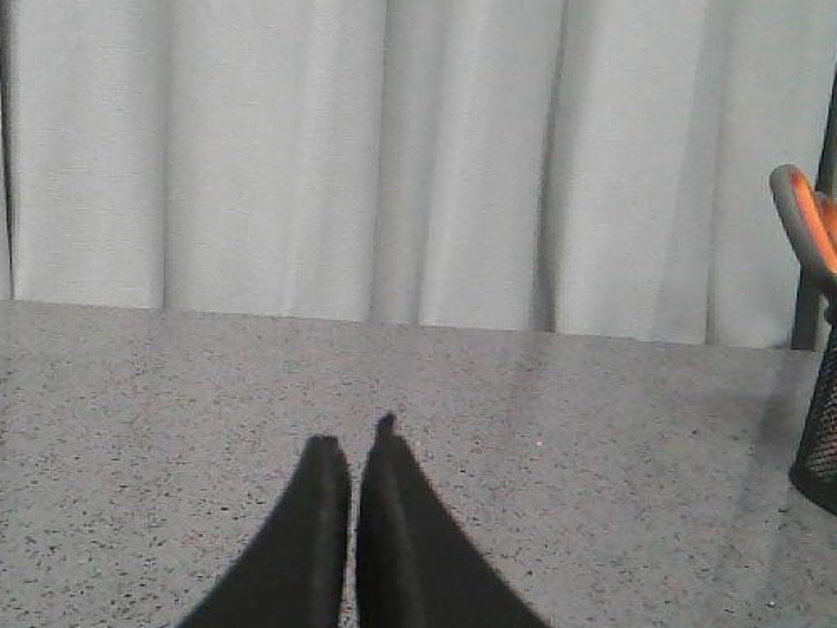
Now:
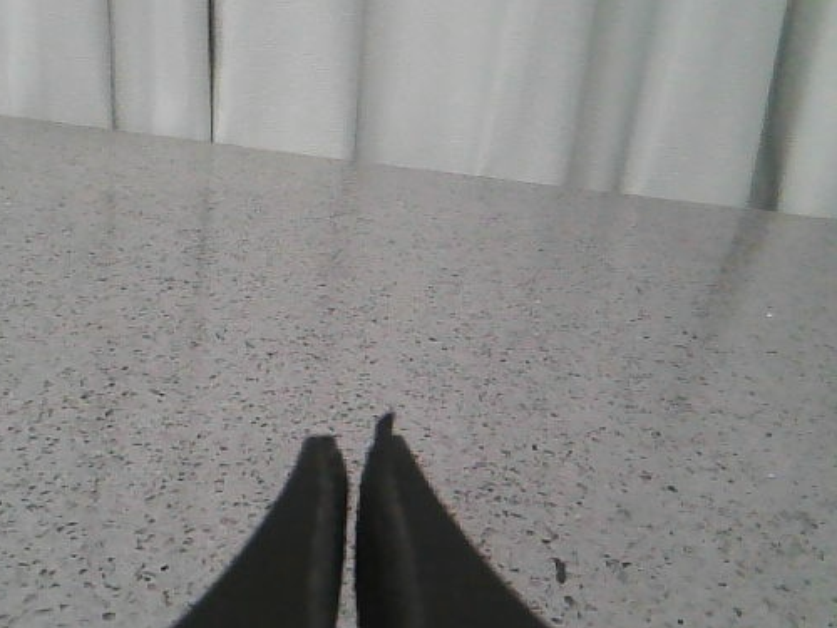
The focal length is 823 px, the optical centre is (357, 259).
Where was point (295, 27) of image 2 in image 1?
[95, 186]
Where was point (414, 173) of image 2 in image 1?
[222, 319]
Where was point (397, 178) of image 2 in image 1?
[205, 326]
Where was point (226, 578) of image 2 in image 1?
on the gripper
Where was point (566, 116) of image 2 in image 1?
[362, 257]
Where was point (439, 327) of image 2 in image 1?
[234, 488]
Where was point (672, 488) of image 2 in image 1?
out of view
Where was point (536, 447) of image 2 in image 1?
hidden
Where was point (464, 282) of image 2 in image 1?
[263, 435]
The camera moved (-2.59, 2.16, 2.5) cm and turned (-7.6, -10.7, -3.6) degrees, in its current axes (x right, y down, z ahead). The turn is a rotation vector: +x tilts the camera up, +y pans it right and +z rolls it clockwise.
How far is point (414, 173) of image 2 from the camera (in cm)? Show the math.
Match in image 1: (222, 319)
Lens distortion: small
With the camera's turn undone = (222, 319) rotated by (7.6, 10.7, 3.6) degrees = (377, 206)
Parallax in x = 377 − 414 = -37 px
Pixels from centre = 377 − 357 = 20 px
Depth = (focal length × move right − pixels from centre × move ahead) ÷ parallax = (823 × (-2.59) − 20 × 2.5) ÷ (-37) = (-2131.57 − 50) ÷ (-37) = -2181.57 ÷ (-37) = 59.0 cm
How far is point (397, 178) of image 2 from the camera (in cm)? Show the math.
Match in image 1: (205, 326)
Lens distortion: small
With the camera's turn undone = (205, 326) rotated by (7.6, 10.7, 3.6) degrees = (360, 211)
Parallax in x = 360 − 397 = -37 px
Pixels from centre = 360 − 357 = 3 px
Depth = (focal length × move right − pixels from centre × move ahead) ÷ parallax = (823 × (-2.59) − 3 × 2.5) ÷ (-37) = (-2131.57 − 7.5) ÷ (-37) = -2139.07 ÷ (-37) = 57.8 cm
